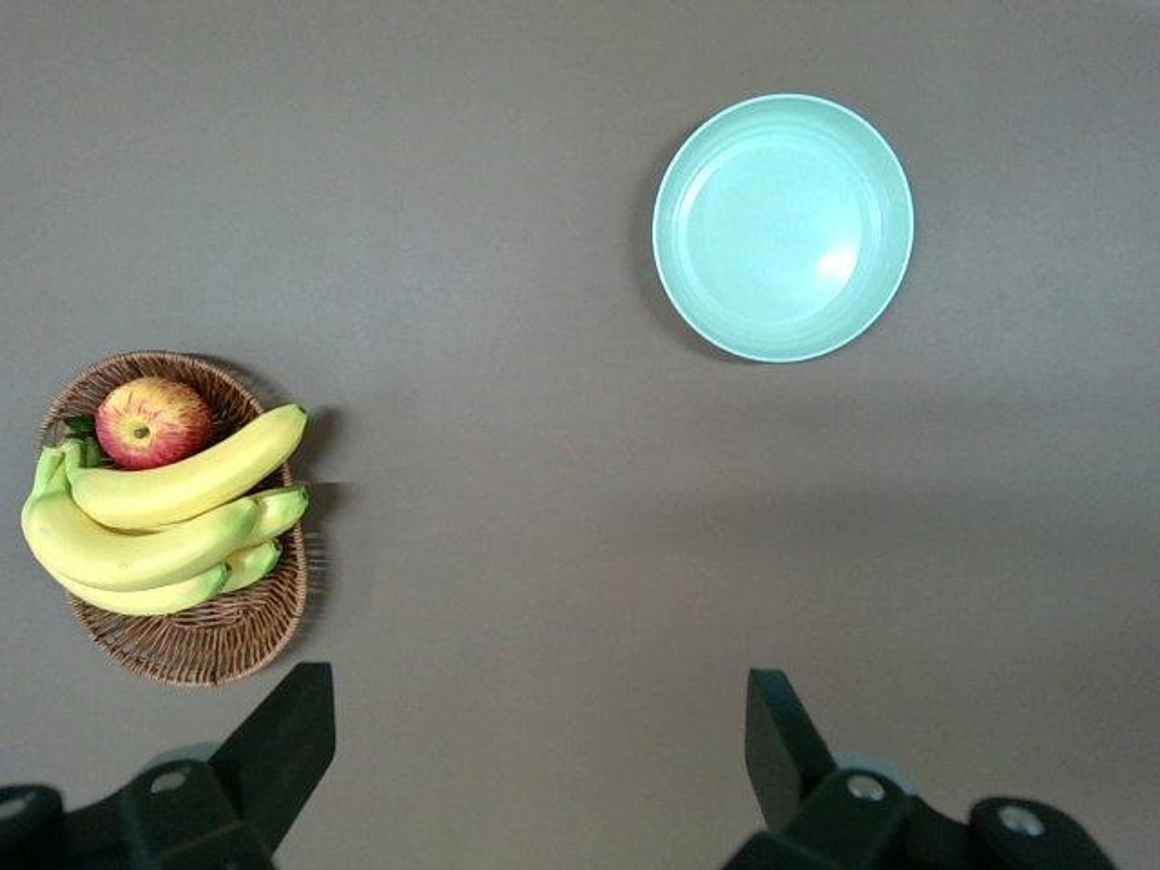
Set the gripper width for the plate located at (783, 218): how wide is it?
approximately 197mm
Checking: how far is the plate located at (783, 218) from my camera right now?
approximately 549mm
